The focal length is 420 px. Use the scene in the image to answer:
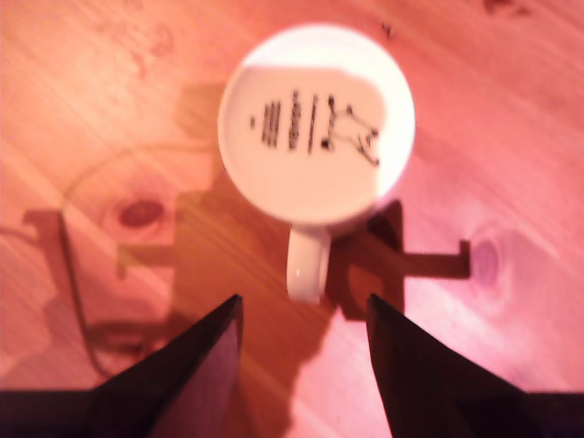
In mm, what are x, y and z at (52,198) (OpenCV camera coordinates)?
(-142, -12, 252)

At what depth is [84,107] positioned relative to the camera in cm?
25.1

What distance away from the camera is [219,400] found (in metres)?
0.107

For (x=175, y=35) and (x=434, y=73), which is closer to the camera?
(x=434, y=73)

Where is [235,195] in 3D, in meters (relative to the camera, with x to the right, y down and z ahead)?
(-0.032, -0.014, 0.236)

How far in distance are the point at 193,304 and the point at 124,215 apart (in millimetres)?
66

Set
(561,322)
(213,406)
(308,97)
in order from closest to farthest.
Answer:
(213,406) < (308,97) < (561,322)

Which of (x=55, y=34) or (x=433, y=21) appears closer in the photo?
(x=433, y=21)

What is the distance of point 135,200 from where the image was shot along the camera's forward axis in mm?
245

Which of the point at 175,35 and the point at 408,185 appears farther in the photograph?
the point at 175,35

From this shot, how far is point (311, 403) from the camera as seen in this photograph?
22.5 centimetres

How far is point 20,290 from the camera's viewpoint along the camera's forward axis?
25.3 centimetres

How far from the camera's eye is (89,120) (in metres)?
0.250

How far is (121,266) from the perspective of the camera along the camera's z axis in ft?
0.801

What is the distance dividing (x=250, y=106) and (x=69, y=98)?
157 millimetres

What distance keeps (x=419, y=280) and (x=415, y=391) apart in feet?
0.440

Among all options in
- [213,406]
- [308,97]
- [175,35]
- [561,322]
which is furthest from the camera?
[175,35]

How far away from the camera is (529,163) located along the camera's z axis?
0.213 metres

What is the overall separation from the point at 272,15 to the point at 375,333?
0.191m

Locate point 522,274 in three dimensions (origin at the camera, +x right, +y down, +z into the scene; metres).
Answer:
(0.117, 0.028, 0.212)

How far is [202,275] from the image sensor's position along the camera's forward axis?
9.33 inches

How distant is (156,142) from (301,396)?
0.538 ft

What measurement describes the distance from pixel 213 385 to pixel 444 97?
187 millimetres
